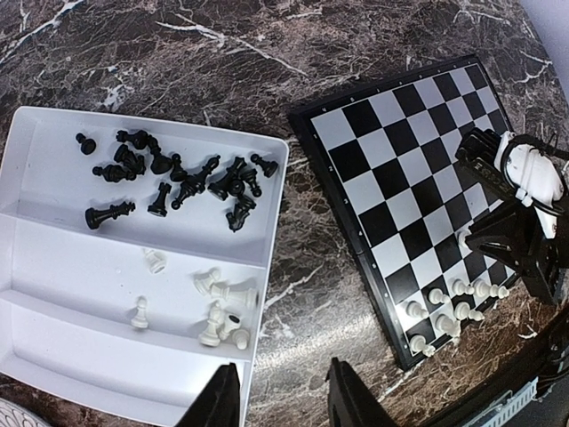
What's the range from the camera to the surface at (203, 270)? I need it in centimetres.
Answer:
Approximately 25.8cm.
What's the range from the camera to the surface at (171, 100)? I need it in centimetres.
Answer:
Approximately 26.2cm.
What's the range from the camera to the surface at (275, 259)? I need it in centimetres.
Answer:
Approximately 27.1cm.
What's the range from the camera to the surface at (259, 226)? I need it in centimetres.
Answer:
Approximately 26.7cm.
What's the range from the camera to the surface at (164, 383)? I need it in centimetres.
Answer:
Approximately 24.8cm.
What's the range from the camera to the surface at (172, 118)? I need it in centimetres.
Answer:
Approximately 26.2cm.
